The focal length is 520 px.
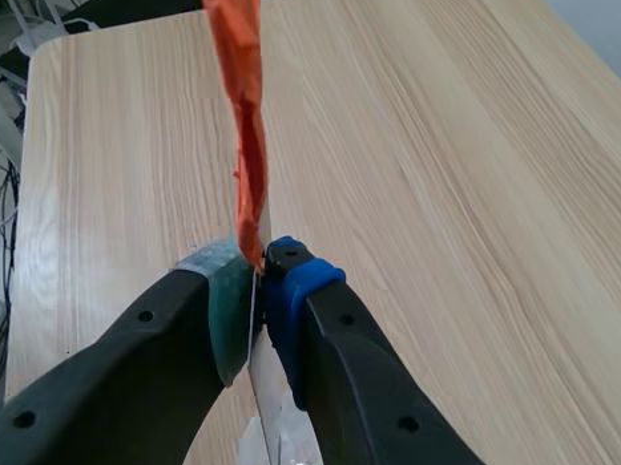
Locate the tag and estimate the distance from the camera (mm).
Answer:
[240, 101], 83 mm

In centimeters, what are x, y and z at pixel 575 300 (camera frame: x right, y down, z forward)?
(20.0, 5.2, 39.0)

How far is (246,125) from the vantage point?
0.280 feet

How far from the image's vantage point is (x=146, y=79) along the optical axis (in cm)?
57.3

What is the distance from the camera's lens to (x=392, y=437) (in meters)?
0.064

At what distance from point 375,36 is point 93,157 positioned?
0.334 m

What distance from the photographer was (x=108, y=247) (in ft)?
1.454

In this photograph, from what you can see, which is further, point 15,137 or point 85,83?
point 15,137

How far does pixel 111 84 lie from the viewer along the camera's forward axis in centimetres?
57.1

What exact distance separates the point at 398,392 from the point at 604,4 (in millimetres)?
981

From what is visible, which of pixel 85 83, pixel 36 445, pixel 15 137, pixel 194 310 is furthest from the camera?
pixel 15 137

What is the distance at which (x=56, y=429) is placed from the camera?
0.062 meters

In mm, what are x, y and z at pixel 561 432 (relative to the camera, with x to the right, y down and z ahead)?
(165, 131, 335)

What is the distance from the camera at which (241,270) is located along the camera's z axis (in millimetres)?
112

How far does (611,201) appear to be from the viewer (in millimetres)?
443

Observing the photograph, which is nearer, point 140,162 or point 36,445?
point 36,445

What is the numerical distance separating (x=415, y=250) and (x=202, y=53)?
344 millimetres

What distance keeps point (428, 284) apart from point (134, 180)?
284mm
